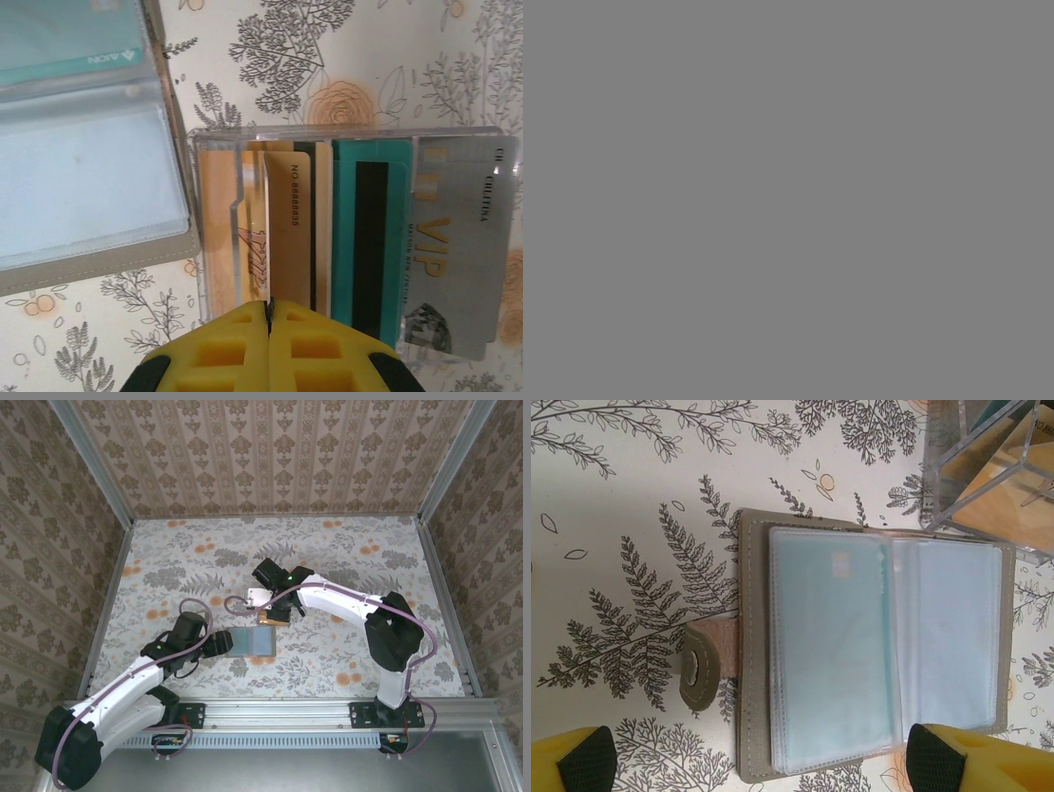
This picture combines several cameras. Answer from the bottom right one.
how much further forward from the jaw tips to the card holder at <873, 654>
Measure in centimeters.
6.5
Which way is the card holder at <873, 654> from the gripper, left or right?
right
